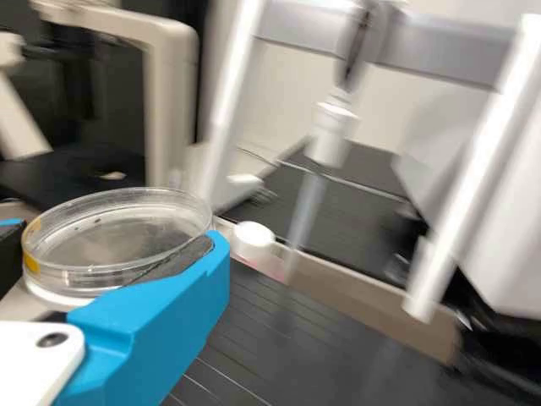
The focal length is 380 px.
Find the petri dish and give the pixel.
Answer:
[128, 250]

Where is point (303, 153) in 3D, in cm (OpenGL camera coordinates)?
(7.8, 11.3, -88.2)

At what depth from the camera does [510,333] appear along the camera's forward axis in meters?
0.38

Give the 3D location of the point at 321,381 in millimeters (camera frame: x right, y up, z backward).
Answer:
(44, -152, -325)

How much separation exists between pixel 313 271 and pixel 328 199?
0.671ft

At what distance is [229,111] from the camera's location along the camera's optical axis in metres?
0.42

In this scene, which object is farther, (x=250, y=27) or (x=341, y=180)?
(x=341, y=180)

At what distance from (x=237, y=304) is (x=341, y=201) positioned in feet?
1.15

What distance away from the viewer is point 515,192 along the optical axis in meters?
0.35

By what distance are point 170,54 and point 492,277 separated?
36.8 cm

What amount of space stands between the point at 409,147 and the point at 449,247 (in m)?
0.31

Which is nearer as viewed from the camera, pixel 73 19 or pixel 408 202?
pixel 73 19

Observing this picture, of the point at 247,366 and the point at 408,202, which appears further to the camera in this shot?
the point at 408,202

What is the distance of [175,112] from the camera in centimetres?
39.1

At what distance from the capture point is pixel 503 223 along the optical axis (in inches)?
14.09

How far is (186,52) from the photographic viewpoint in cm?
37.4

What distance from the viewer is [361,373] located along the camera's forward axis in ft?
1.12

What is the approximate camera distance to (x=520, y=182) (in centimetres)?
34.3
